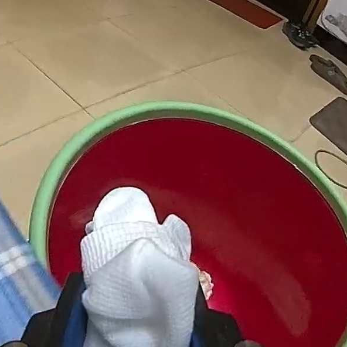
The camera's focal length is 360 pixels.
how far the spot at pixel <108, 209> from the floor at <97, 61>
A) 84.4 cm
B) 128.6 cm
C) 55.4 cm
B
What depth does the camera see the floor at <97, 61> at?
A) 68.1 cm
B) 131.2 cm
B
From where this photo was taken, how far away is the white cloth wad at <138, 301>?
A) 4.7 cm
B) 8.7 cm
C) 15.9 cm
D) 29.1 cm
B
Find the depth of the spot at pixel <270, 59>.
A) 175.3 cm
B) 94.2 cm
A
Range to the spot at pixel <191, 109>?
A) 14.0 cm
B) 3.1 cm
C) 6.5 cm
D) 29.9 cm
D
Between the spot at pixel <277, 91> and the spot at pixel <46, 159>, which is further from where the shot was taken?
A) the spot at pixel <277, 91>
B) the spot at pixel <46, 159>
A
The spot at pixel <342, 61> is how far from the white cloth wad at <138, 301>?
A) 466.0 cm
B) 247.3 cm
B
